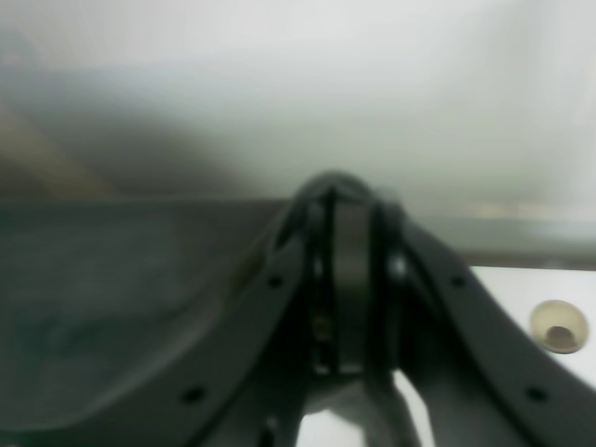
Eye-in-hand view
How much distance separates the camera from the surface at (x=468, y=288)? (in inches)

About 3.0 in

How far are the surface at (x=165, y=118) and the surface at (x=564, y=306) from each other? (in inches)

About 21.6 in

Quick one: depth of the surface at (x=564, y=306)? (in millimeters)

About 472 mm

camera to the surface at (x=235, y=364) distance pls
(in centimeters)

About 6.6 cm

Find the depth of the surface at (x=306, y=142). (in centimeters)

About 55.7 cm

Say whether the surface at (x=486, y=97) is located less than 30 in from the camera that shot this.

Yes

